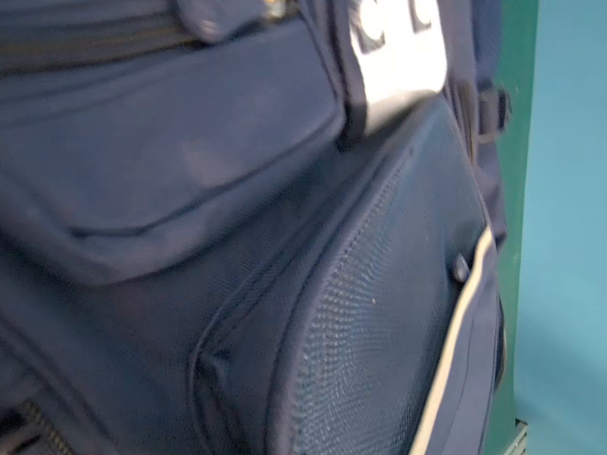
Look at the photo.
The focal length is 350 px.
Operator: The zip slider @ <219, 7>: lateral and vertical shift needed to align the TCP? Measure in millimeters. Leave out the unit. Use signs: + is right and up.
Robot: [-16, 99]
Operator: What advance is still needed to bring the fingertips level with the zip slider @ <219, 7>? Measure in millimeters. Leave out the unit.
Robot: 36
